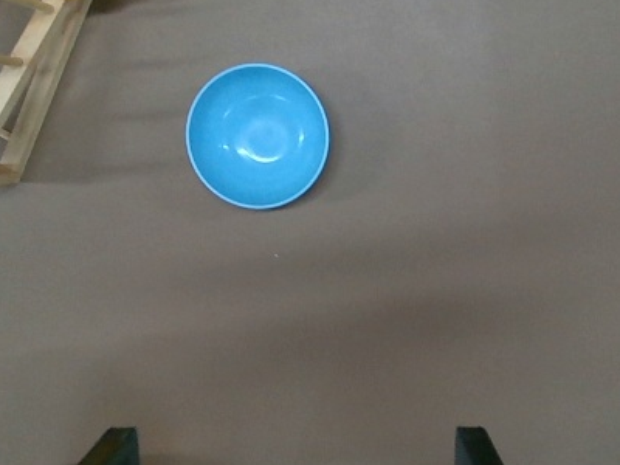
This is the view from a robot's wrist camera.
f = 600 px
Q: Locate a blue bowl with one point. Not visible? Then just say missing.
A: column 258, row 137
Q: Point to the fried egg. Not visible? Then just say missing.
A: missing
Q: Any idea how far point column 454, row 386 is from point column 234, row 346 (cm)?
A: 24
